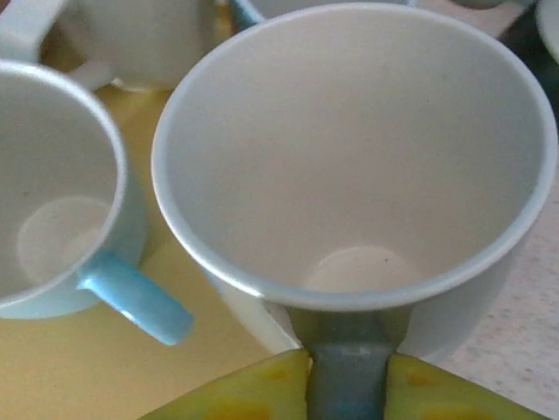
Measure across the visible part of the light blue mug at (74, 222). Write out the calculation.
Actual size ≈ 8.0 cm
Edge pixels: (74, 82), (74, 312)
Size in pixels = 312 - 82 = 230 px
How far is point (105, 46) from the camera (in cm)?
20.4
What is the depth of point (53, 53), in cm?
24.6
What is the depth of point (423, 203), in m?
0.146
